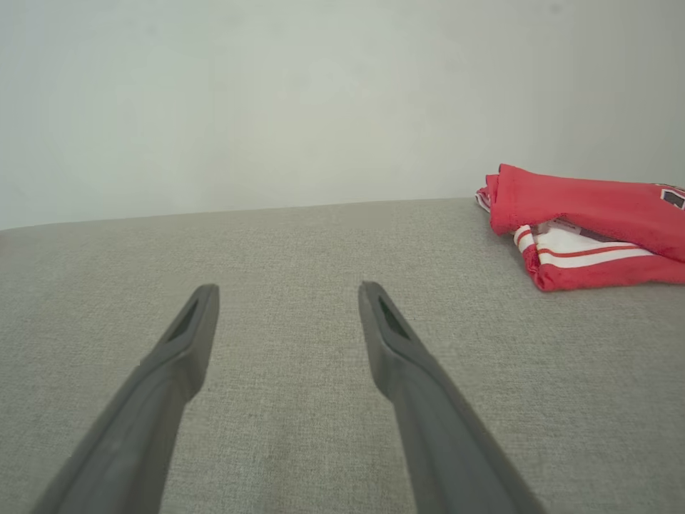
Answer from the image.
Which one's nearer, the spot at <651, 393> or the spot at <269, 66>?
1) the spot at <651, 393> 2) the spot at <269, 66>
1) the spot at <651, 393>
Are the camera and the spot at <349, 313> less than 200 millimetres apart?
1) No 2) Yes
1) No
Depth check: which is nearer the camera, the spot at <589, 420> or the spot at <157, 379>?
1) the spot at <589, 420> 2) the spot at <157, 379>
2) the spot at <157, 379>
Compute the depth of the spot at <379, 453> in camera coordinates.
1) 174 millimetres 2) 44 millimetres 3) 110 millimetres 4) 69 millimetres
1) 174 millimetres
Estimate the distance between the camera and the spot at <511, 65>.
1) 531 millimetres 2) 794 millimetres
1) 531 millimetres
